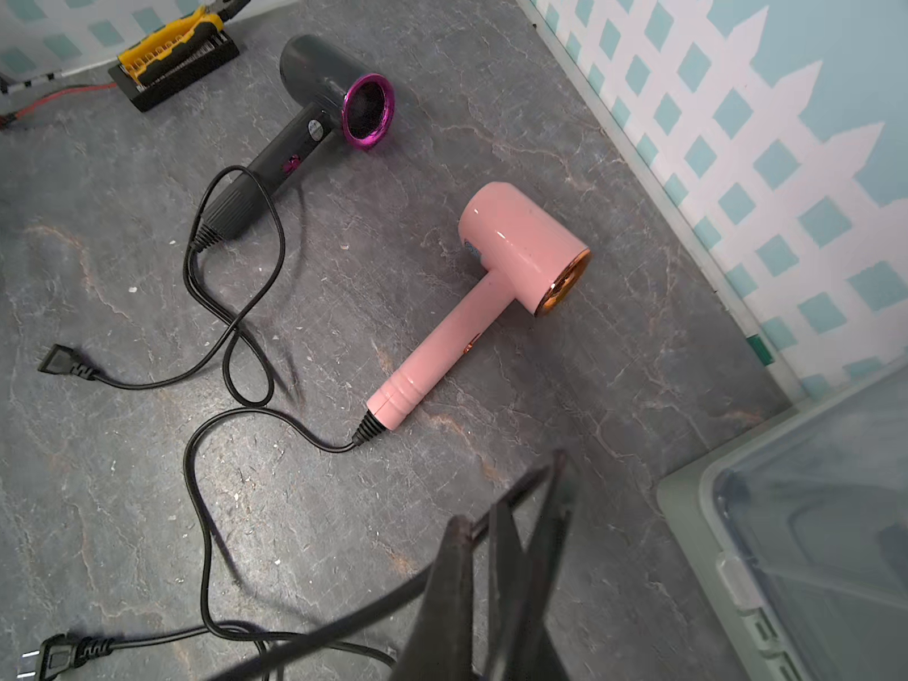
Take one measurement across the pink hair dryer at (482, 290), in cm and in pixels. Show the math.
Physical size ~ 22.3 cm
Endpoints: (377, 420), (546, 213)
Apparent size = sqrt((546 - 377)**2 + (420 - 213)**2) = 267 px
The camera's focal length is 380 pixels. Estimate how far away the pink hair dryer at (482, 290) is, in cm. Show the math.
Depth = focal length * physical size / apparent size = 380 * 22.3 / 267 = 31.7 cm
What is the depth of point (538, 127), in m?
0.458
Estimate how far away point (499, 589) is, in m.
0.071
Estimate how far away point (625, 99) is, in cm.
46.4
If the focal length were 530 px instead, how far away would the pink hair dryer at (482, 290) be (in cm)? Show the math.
Depth = focal length * physical size / apparent size = 530 * 22.3 / 267 = 44.3 cm
